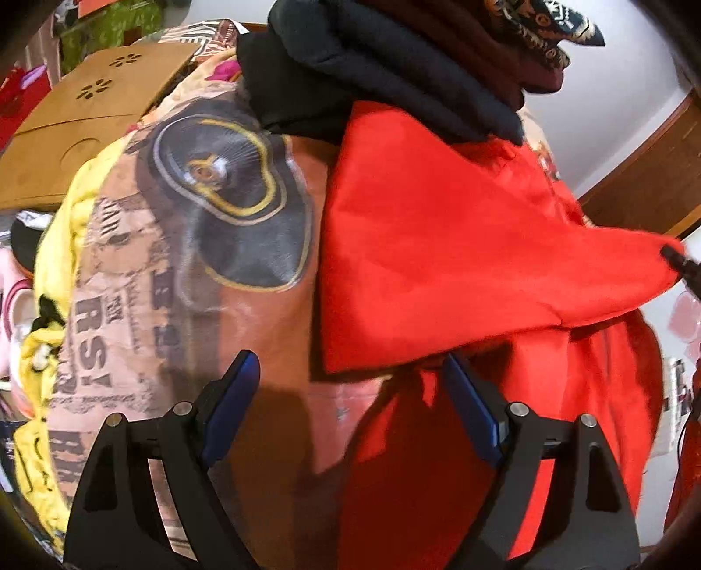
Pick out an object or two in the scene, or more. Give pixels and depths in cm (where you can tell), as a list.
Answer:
- similar brown wooden panel [648,175]
- printed bedspread [175,272]: 11.5 cm
- brown cardboard box [79,127]

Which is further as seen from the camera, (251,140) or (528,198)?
(528,198)

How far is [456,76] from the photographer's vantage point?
0.147m

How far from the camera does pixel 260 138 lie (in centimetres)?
15.4

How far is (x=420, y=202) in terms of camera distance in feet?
0.505

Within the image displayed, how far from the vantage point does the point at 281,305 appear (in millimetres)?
140

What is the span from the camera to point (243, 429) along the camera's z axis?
0.378 ft

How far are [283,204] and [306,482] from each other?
165 mm

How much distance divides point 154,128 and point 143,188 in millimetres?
52

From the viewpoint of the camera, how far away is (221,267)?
12.8 cm

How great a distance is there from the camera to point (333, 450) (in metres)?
0.129

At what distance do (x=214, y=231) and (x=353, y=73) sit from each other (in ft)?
0.470

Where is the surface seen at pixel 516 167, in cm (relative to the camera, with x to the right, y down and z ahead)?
(19.2, -13.4, 24.7)

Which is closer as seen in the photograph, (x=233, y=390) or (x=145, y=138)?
(x=233, y=390)

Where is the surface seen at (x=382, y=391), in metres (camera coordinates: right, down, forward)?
(0.018, 0.063, 0.147)

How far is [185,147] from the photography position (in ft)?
0.417

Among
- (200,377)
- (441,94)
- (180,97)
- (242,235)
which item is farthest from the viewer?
(180,97)

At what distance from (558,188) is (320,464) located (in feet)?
1.551
